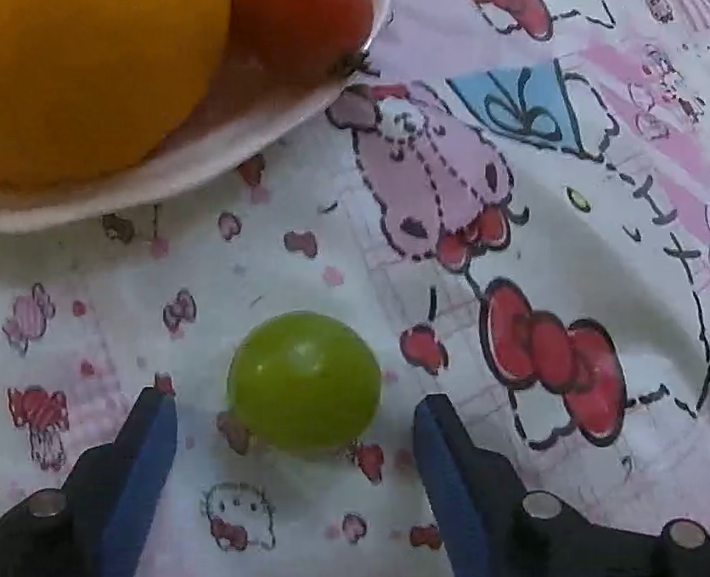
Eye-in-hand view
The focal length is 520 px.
Q: If you measured from the camera, would pixel x=563, y=189 or the pink plate at pixel x=247, y=119 be closer?
A: the pink plate at pixel x=247, y=119
Q: Checking: how far is the small green fruit at pixel x=305, y=381 from my camera right now? Round it. Spell it out.
A: four inches
Q: Who's farther from the camera here, the red tomato at pixel x=303, y=6 or pixel x=424, y=28?
A: pixel x=424, y=28
Q: Which one's further back, pixel x=79, y=350 or pixel x=628, y=236?
A: pixel x=628, y=236
Q: What's the camera depth reading for pixel x=120, y=402? Round it. Spell it out.
A: four inches
